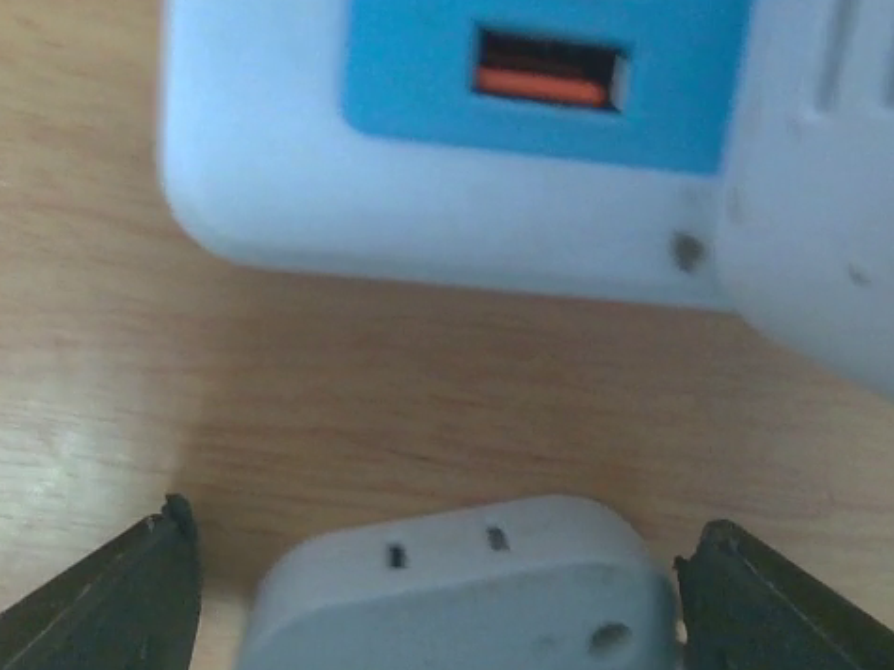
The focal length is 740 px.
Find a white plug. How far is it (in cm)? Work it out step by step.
Pixel: (503, 627)
Opposite edges: (249, 625), (674, 625)
Apparent size = 674 - 249 = 425 px
True size ~ 5.3 cm
Distance from the camera = focal length * true size / apparent size = 740 * 5.3 / 425 = 9.2 cm
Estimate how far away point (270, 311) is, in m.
0.09
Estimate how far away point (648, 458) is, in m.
0.10
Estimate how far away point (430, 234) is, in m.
0.06
